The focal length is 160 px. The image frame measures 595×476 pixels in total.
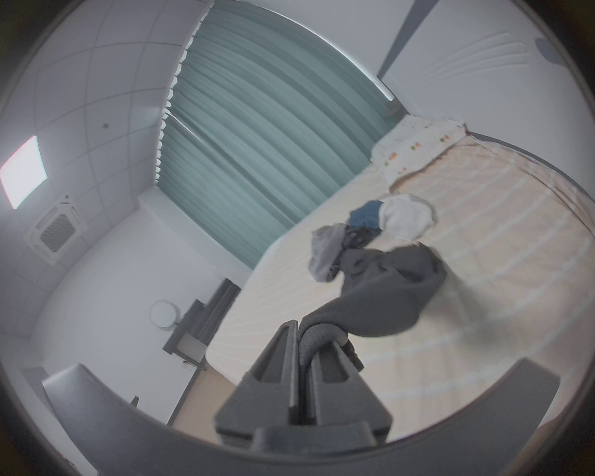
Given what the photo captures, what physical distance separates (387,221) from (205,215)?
294.6 centimetres

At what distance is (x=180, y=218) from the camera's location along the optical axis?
8.840ft

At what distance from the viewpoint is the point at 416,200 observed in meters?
0.388

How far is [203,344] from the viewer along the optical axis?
227.0 cm

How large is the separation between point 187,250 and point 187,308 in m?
1.087

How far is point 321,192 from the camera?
1756mm

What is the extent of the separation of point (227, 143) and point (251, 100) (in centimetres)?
58.6

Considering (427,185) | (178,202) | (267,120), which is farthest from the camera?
(178,202)

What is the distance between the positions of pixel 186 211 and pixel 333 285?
3294 millimetres

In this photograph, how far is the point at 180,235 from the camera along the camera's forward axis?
2587mm

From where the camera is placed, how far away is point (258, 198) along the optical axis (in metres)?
2.064

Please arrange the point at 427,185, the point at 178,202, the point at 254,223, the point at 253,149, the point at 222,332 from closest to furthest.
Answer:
the point at 427,185 < the point at 222,332 < the point at 253,149 < the point at 254,223 < the point at 178,202

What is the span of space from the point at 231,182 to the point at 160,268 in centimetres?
211.1

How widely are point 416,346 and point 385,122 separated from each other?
1634 mm

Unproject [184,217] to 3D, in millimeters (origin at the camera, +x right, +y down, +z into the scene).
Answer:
(-2228, -417, 2751)

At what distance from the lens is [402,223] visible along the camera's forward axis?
0.381m

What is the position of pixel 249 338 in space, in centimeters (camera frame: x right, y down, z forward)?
(-24.1, 51.2, 72.1)

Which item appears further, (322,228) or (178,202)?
(178,202)

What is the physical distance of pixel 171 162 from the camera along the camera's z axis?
2.075 meters

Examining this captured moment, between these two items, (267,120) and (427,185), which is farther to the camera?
(267,120)

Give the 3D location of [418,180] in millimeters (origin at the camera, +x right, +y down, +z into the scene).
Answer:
(468, -223, 509)

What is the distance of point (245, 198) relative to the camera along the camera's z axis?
2117 mm
